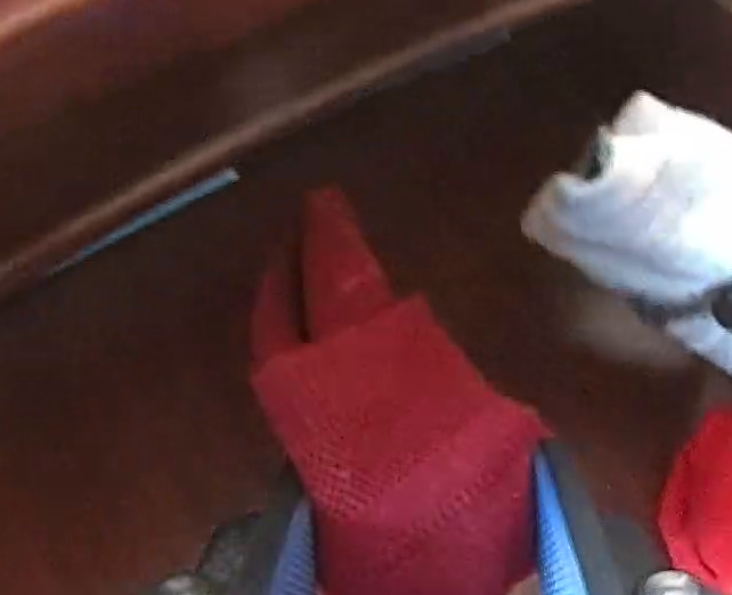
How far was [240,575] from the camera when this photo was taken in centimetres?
8.2

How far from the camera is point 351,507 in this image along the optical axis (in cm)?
9.9

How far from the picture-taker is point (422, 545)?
99 millimetres

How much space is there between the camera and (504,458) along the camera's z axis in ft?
0.345

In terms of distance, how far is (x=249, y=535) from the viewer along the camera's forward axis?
9.3cm

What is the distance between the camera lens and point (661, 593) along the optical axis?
0.231 feet

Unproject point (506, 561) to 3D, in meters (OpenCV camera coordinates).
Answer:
(0.021, 0.041, 0.102)

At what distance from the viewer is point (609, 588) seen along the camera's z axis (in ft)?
0.246

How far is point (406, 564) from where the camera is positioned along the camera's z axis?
0.098m

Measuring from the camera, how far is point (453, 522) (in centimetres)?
10.0

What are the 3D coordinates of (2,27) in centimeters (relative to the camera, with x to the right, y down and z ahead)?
(-4.1, -2.9, 6.5)
